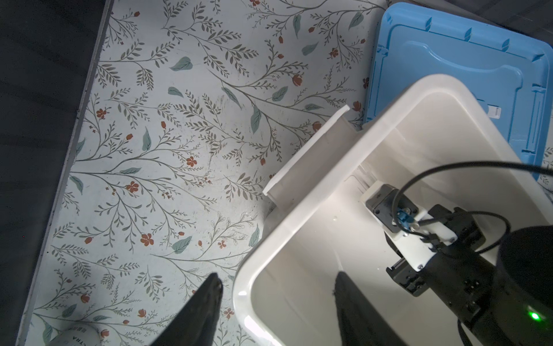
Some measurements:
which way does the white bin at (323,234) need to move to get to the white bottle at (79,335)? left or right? left
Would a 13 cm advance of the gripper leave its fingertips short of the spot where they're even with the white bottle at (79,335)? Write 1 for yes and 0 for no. 0
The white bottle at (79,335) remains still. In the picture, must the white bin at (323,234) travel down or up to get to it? down
